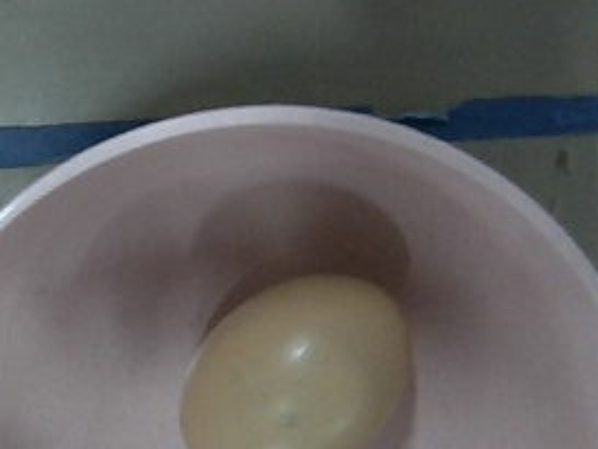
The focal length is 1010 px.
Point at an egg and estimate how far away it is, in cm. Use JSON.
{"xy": [296, 382], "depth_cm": 21.8}
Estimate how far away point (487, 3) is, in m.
0.23
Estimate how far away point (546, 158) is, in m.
0.24
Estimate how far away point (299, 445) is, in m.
0.22
